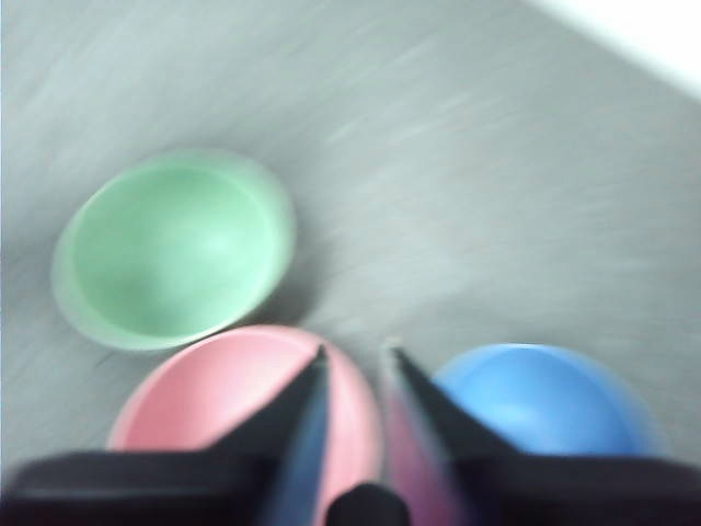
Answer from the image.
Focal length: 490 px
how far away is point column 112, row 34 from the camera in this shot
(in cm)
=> 52.1
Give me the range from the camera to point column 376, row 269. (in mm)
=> 420
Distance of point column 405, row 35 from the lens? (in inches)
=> 21.9
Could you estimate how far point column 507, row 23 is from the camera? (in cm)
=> 57.8
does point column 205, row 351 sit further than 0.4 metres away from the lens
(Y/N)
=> N
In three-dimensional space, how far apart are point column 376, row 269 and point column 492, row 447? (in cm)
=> 34.1
